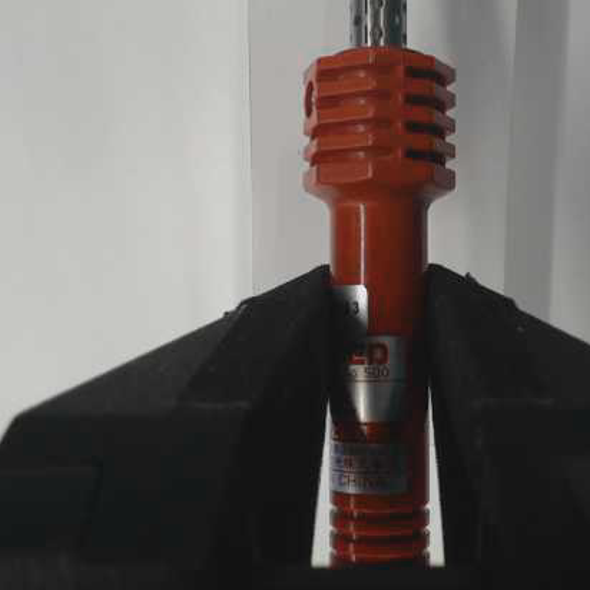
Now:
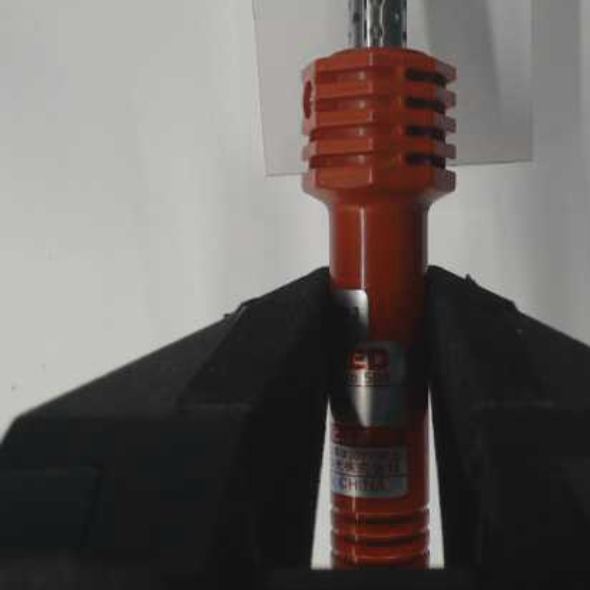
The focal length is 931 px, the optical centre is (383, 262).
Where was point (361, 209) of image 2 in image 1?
moved
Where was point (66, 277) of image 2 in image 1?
hidden
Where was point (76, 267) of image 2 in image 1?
hidden
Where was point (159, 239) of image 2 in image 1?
hidden
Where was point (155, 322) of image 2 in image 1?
hidden
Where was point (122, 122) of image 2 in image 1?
hidden
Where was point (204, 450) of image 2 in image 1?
on the gripper
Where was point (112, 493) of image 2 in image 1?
on the gripper
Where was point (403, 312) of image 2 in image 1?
moved
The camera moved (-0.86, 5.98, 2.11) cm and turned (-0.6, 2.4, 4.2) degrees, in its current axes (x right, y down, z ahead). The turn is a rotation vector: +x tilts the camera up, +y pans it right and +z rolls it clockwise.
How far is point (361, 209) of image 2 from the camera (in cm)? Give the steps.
In image 1: it moved, so can't triangulate
Estimated depth ~ 14.7 cm
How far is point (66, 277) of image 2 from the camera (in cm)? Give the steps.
In image 1: hidden, so can't triangulate
Estimated depth ~ 21.2 cm
